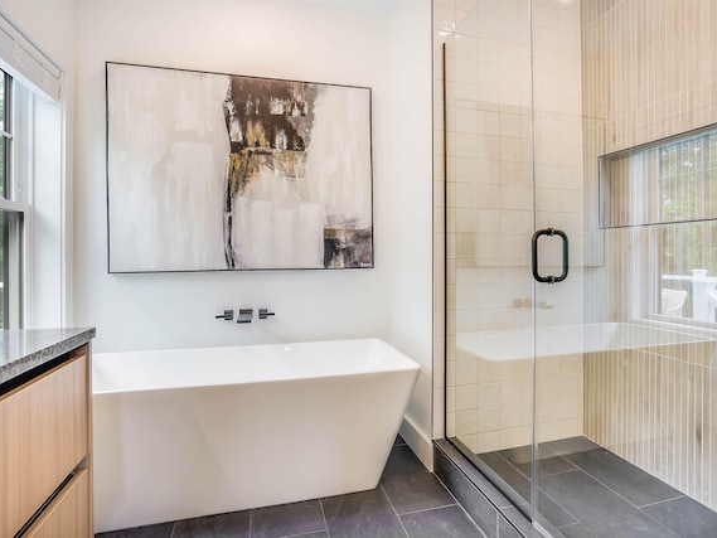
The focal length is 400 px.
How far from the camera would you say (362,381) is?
179 cm

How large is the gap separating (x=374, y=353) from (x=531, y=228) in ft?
3.87

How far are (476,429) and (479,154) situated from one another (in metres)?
1.44

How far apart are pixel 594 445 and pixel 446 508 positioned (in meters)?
0.78

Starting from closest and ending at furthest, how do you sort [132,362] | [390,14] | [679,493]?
1. [679,493]
2. [132,362]
3. [390,14]

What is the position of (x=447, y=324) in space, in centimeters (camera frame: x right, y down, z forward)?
(50, 31, 218)

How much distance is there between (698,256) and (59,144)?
3.08 metres

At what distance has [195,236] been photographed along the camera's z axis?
96.0 inches

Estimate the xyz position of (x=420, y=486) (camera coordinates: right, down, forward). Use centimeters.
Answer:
(31, 109, 199)

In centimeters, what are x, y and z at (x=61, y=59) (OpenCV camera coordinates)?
(-158, -111, 219)

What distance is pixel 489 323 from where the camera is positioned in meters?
2.05

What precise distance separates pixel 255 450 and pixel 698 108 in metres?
2.30

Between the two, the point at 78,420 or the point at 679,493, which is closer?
the point at 78,420

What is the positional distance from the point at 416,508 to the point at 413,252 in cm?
134

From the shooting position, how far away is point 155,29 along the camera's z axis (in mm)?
2423

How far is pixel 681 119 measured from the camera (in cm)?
159

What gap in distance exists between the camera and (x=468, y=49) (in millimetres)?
2074

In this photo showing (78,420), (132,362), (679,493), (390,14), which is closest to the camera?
(78,420)

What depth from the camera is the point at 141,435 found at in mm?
1626

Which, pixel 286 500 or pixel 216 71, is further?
pixel 216 71

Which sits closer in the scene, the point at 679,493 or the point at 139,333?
the point at 679,493

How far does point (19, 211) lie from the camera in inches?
82.3

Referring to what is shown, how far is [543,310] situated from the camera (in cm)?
184
